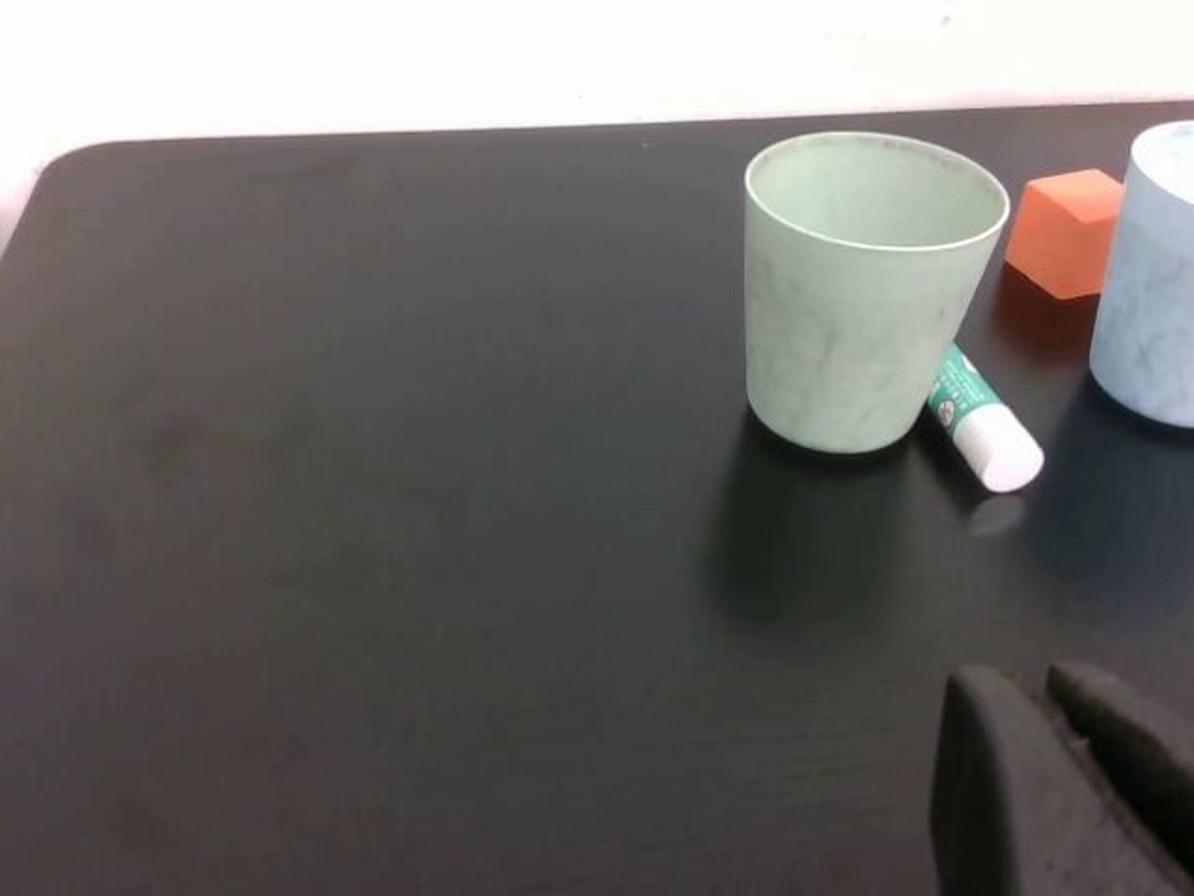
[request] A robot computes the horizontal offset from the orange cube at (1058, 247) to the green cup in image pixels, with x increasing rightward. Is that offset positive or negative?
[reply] negative
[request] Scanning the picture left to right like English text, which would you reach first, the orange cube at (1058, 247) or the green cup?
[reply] the green cup
